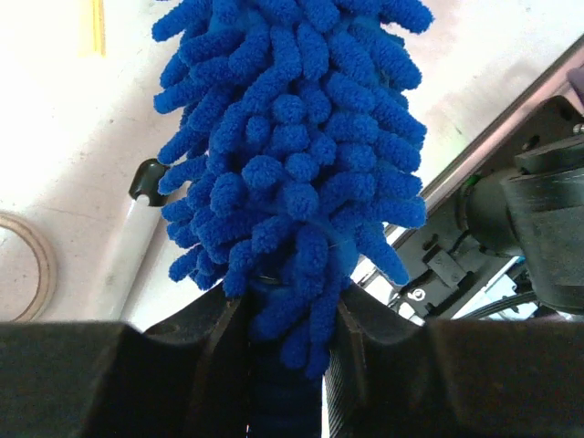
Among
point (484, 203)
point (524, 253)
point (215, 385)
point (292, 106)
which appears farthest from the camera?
point (484, 203)

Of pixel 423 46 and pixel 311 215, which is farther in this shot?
pixel 423 46

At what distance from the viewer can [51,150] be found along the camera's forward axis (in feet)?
0.890

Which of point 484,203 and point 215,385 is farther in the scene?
point 484,203

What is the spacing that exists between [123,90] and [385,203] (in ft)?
0.810

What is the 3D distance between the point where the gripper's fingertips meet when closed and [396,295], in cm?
16.6

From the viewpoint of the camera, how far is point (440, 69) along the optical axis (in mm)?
282

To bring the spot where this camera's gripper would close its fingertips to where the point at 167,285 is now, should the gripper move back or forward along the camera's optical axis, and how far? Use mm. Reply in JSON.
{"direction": "forward", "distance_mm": 128}

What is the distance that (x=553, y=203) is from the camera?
15.9 cm

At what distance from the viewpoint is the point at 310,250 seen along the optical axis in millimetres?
99

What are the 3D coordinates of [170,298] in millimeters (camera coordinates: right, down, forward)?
(-95, 62, 278)

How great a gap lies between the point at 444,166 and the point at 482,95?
0.212 ft

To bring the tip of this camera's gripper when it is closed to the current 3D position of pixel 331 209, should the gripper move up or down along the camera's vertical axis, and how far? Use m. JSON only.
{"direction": "up", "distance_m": 0.021}

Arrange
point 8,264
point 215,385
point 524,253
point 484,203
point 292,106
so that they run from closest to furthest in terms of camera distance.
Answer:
point 215,385 → point 292,106 → point 524,253 → point 484,203 → point 8,264

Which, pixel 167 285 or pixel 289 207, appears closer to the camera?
pixel 289 207

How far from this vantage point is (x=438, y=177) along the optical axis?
0.285 metres

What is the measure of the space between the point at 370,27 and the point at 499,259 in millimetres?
238

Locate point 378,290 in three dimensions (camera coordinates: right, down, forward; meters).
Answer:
(0.069, 0.058, 0.287)

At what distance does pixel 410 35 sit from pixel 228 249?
25.7 centimetres

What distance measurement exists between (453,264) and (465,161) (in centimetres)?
8.1

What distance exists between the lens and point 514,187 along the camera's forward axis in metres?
0.176

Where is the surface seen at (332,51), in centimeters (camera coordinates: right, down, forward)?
(1.1, -4.7, 10.1)

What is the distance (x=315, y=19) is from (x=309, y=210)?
5.4 centimetres

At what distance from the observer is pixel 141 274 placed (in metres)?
0.276

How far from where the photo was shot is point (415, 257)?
0.901 ft

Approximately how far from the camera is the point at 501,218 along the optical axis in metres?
0.231

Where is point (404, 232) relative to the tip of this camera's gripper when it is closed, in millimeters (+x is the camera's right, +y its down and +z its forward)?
(90, -7, 131)
